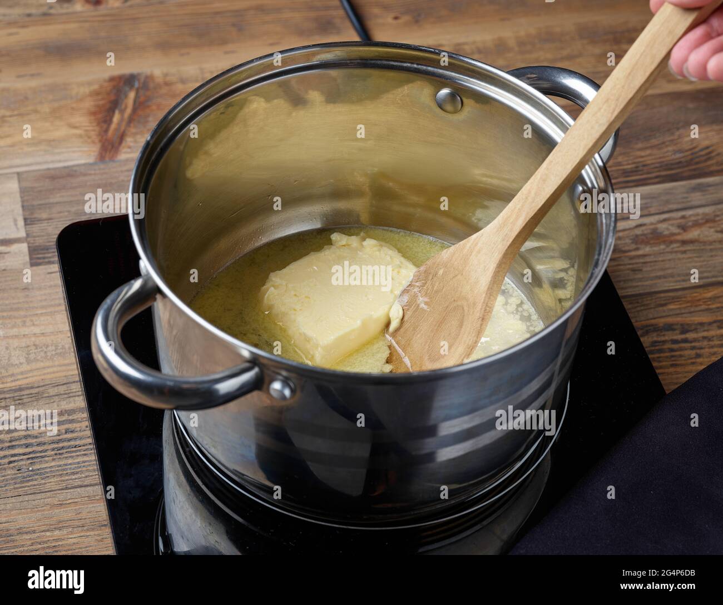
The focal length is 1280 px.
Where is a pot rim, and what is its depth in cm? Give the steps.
Position in the image: (327, 373)
Edges: (132, 210), (612, 246)
Size in the image = √((612 - 132)² + (246 - 210)²) = 481 px
Real size ≈ 21.5 cm
Distance from the camera = focal length · real size / size in the image = 1280 · 21.5 / 481 = 57.2 cm
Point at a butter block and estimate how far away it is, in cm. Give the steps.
Position in the image: (336, 296)
Edges: (284, 328), (402, 256)
Size in the image = √((402 - 284)² + (328 - 256)²) = 138 px
Real size ≈ 7.9 cm
Distance from the camera = focal length · real size / size in the image = 1280 · 7.9 / 138 = 73.3 cm
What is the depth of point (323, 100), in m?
0.712
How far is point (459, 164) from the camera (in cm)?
74.1
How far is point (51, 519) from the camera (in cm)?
65.5
